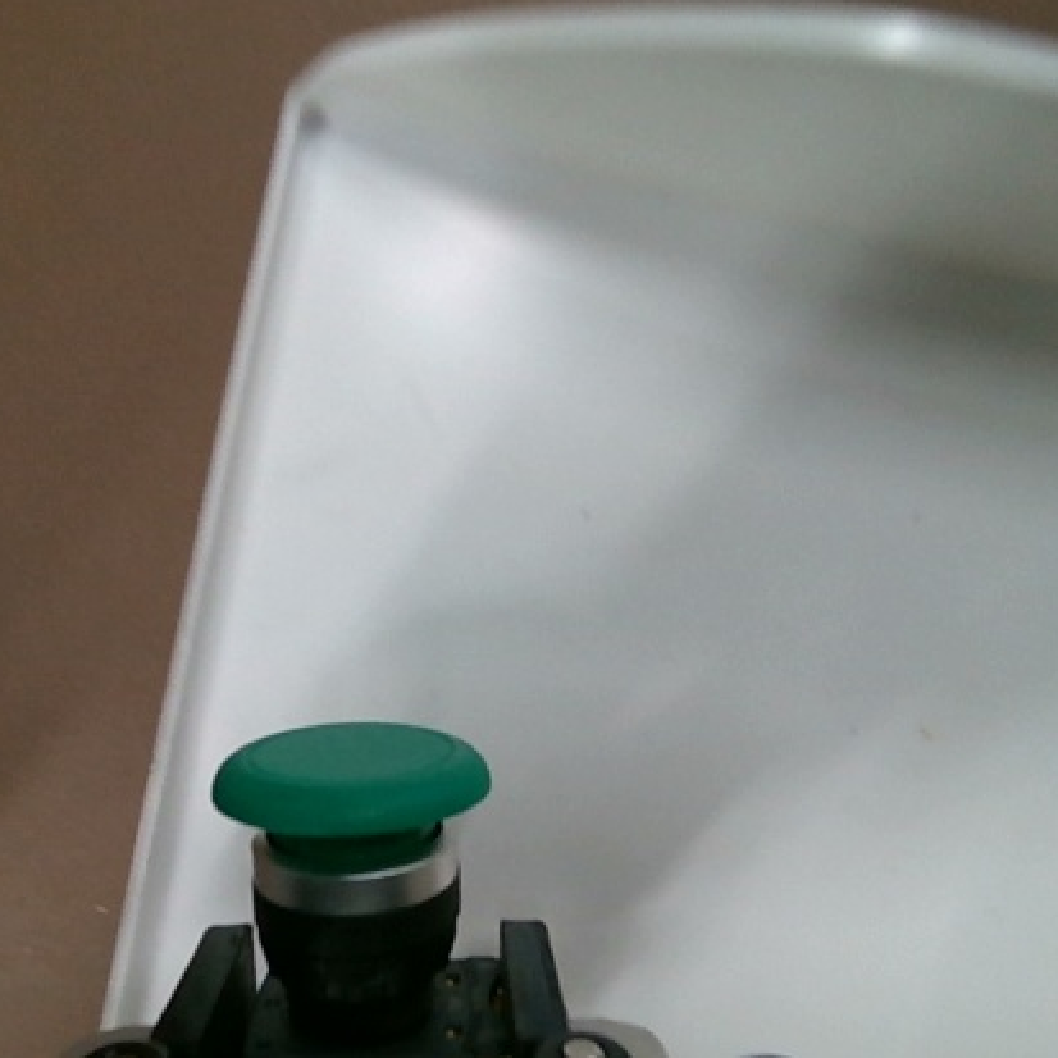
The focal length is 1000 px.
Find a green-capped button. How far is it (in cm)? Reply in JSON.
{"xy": [357, 777], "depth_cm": 13.1}
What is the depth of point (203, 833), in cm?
25.3
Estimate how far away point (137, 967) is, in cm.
26.2
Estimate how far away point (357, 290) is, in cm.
22.4
